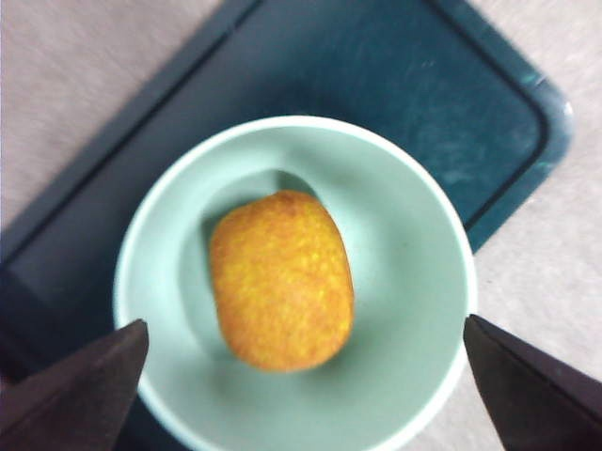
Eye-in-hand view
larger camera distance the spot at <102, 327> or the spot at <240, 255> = The spot at <102, 327>.
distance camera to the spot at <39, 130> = 208 mm.
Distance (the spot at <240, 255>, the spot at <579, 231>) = 171 mm.
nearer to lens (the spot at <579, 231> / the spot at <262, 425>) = The spot at <262, 425>.
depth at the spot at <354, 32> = 208 mm.
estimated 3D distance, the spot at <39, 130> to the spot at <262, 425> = 173 mm.
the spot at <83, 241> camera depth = 205 mm.
